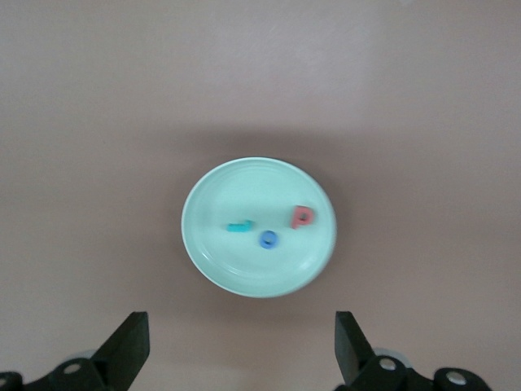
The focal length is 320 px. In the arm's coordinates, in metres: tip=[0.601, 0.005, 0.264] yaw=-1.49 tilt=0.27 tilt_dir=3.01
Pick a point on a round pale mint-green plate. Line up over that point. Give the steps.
Round pale mint-green plate: at (259, 191)
Spot straight below the gripper: (265, 177)
Offset right in the picture ≈ -0.009 m
Offset up in the picture ≈ -0.018 m
Picture right, in the arm's axes = (cos(yaw), sin(yaw)) = (cos(-1.49), sin(-1.49)) = (0.081, -0.997)
Picture up, in the arm's axes = (-sin(yaw), cos(yaw)) = (0.997, 0.081)
Move = offset right * picture right + offset up * picture up = -0.009 * (0.081, -0.997) + (-0.018) * (0.997, 0.081) = (-0.019, 0.008) m
Goal = tip + move = (0.601, 0.005) + (-0.019, 0.008) = (0.582, 0.013) m
Distance to move = sqrt((-0.019)^2 + 0.008^2) = 0.021 m
Lined up before moving (within 0.02 m)? 0.021 >= 0.02, so no
